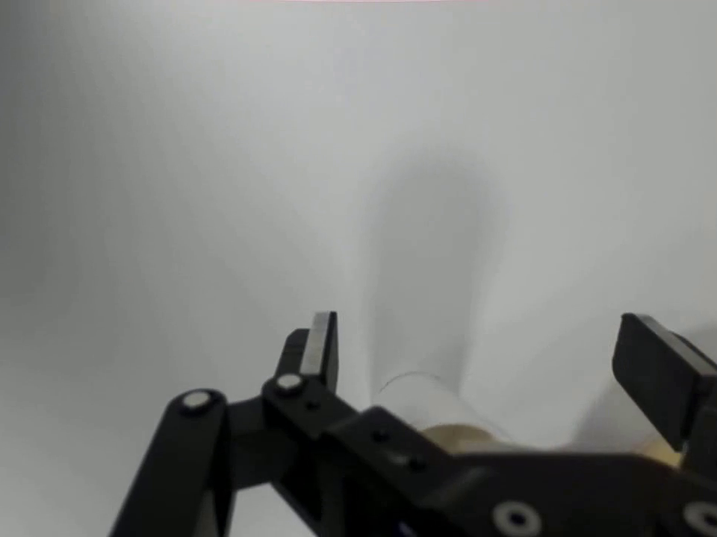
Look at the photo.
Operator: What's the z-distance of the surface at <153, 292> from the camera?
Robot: 31.5 centimetres
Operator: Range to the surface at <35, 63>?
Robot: 29.1 centimetres
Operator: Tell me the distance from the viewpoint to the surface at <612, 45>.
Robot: 31.3 centimetres
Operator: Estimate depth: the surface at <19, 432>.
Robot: 32.1 centimetres
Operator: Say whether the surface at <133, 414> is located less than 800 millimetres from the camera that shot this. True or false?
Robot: True
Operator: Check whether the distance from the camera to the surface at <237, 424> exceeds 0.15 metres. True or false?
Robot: False
